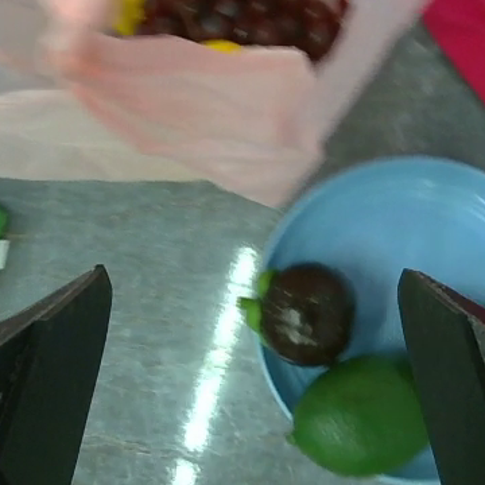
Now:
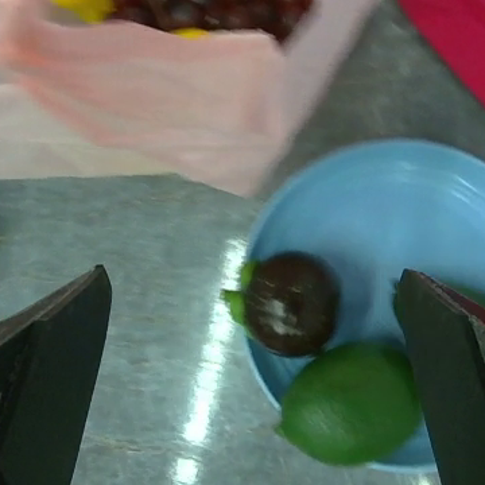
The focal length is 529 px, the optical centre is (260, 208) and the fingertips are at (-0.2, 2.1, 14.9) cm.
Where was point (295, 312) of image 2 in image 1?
[312, 322]
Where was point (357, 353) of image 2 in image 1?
[371, 366]
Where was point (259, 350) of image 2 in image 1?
[273, 359]
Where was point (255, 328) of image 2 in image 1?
[270, 336]
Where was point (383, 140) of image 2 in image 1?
[403, 157]
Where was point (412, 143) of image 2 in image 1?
[433, 161]
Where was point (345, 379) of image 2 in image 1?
[359, 390]
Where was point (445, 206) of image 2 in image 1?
[463, 225]
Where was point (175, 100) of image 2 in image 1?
[213, 112]
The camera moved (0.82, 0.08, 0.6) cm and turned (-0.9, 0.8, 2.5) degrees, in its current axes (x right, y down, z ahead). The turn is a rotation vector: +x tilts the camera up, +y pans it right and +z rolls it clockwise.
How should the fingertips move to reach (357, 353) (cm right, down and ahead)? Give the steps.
Same point in image 1: (371, 366)
Lens distortion: small
With the camera's turn undone = (371, 366) rotated by (0.9, -0.8, -2.5) degrees = (369, 352)
Parallax in x = 369 - 357 = 12 px
Pixels from centre = 369 - 260 = 109 px
Depth = (focal length × move right - pixels from centre × move ahead) / parallax = (529 × 0.82 - 109 × 0.6) / 12 = (433.78 - 65.4) / 12 = 368.38 / 12 = 30.7 cm
Right of the camera = (x - centre x) × depth / focal length = (357 - 260) × 30.7 / 529 = 5.6 cm
Down from the camera = (y - centre y) × depth / focal length = (353 - 208) × 30.7 / 529 = 8.4 cm
Offset = (right, down, depth) - fingertips = (5.6, 8.4, 30.7) - (-0.2, 2.1, 14.9) = (5.8, 6.3, 15.8) cm
Is that point where the fingertips would close? no
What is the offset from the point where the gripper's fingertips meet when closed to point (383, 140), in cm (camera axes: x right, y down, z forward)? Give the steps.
Same point in image 1: (403, 157)
Lens distortion: small
With the camera's turn undone = (403, 157) rotated by (0.9, -0.8, -2.5) degrees = (393, 143)
Parallax in x = 393 - 383 = 10 px
Pixels from centre = 393 - 260 = 133 px
Depth = (focal length × move right - pixels from centre × move ahead) / parallax = (529 × 0.82 - 133 × 0.6) / 10 = (433.78 - 79.8) / 10 = 353.98 / 10 = 35.4 cm
Right of the camera = (x - centre x) × depth / focal length = (383 - 260) × 35.4 / 529 = 8.2 cm
Down from the camera = (y - centre y) × depth / focal length = (140 - 208) × 35.4 / 529 = -4.6 cm
Offset = (right, down, depth) - fingertips = (8.2, -4.6, 35.4) - (-0.2, 2.1, 14.9) = (8.4, -6.7, 20.5) cm
Is that point where the fingertips would close? no
